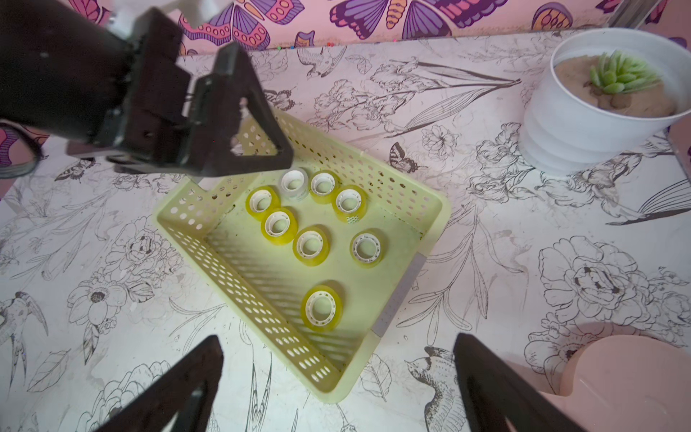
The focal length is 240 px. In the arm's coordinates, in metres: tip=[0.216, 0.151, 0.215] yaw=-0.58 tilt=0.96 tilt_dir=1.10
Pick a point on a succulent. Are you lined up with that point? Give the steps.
Succulent: pixel (616, 75)
Spot straight below the gripper: (363, 350)
Gap right in the picture: about 0.266 m
Gap up in the picture: about 0.231 m
Picture right, in the arm's axes = (cos(yaw), sin(yaw)) = (cos(-0.58), sin(-0.58)) = (0.836, -0.548)
Picture up, in the arm's axes = (-sin(yaw), cos(yaw)) = (0.548, 0.836)
Move = gap right * picture right + gap up * picture up = 0.266 * (0.836, -0.548) + 0.231 * (0.548, 0.836) = (0.349, 0.047) m
New position = tip + move = (0.216, 0.151) + (0.349, 0.047) = (0.565, 0.198) m
Distance to move = sqrt(0.349^2 + 0.047^2) = 0.352 m
Lined up (within 0.02 m)? 0.352 >= 0.02, so no
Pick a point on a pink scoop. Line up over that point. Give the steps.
Pink scoop: pixel (628, 374)
Spot straight below the gripper: (363, 350)
Gap right in the picture: about 0.244 m
Gap up in the picture: about -0.016 m
Picture right, in the arm's axes = (cos(yaw), sin(yaw)) = (cos(-0.58), sin(-0.58)) = (0.836, -0.548)
Picture up, in the arm's axes = (-sin(yaw), cos(yaw)) = (0.548, 0.836)
Move = gap right * picture right + gap up * picture up = 0.244 * (0.836, -0.548) + (-0.016) * (0.548, 0.836) = (0.195, -0.147) m
New position = tip + move = (0.216, 0.151) + (0.195, -0.147) = (0.411, 0.004) m
Distance to move = sqrt(0.195^2 + (-0.147)^2) = 0.244 m
Lined up already (within 0.02 m)? 0.244 >= 0.02, so no
